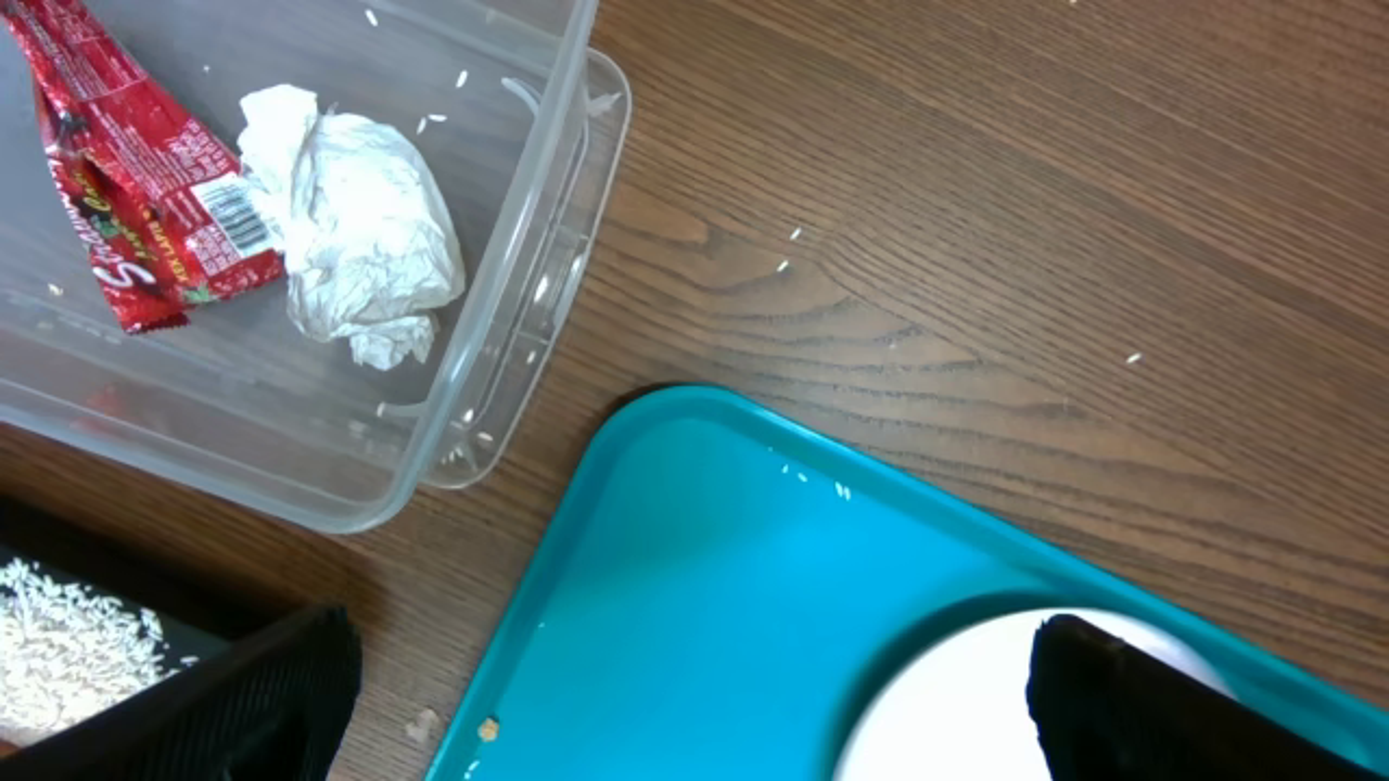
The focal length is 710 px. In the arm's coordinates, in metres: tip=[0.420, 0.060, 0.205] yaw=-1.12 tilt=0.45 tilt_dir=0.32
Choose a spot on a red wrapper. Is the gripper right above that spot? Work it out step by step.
Red wrapper: pixel (146, 172)
Where the gripper would land: (663, 465)
Error right in the image ≈ -0.179 m
Error up in the image ≈ 0.105 m
Image right, in the arm's axes = (cos(yaw), sin(yaw)) = (cos(-1.12), sin(-1.12)) = (0.436, -0.900)
Image up, in the arm's axes = (-sin(yaw), cos(yaw)) = (0.900, 0.436)
Move = error right × image right + error up × image up = -0.179 × (0.436, -0.900) + 0.105 × (0.900, 0.436) = (0.016, 0.207) m
Goal = tip + move = (0.420, 0.060) + (0.016, 0.207) = (0.436, 0.267) m
Length of the move = √(0.016² + 0.207²) = 0.208 m
Lined up (within 0.02 m)? 0.208 ≥ 0.02, so no
